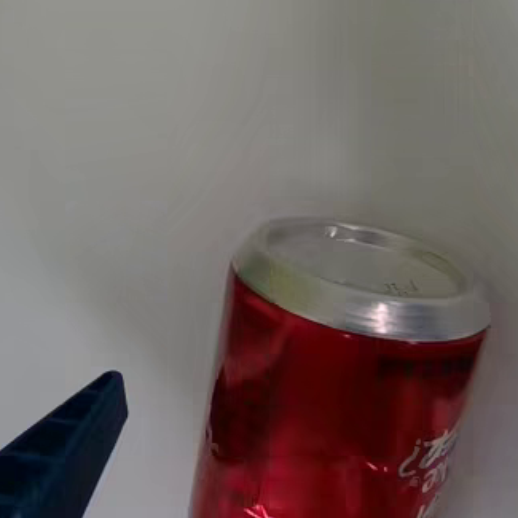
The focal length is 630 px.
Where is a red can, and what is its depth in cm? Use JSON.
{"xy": [338, 472], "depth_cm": 10.9}
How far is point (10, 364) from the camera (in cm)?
20.7
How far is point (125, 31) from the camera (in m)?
0.172
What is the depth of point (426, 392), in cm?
10.9
